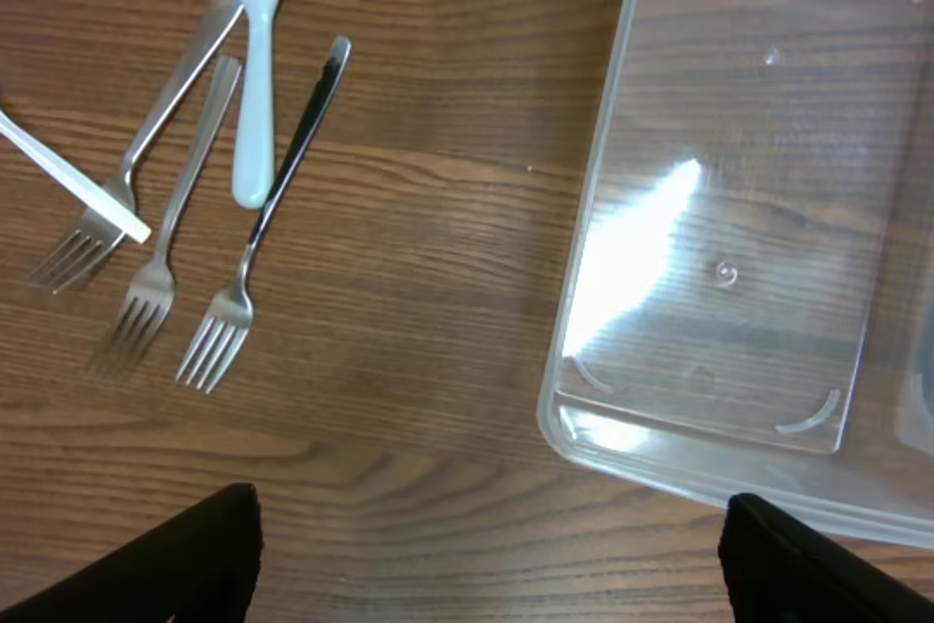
Operator: How far would the fingers have to move in a straight line to touch the metal fork at (225, 322)? Give it in centimeters. Round it.
Robot: About 25 cm
Operator: What's the z-distance of the white plastic utensil at (253, 166) from the camera? Give it in centimeters. Round it.
Robot: About 30 cm
Operator: In tool terms, how much left/right and up/down until the tool tip points at the white plastic utensil at (253, 166)? Give it in centimeters. Round it.
Robot: 13 cm to the left, 1 cm up
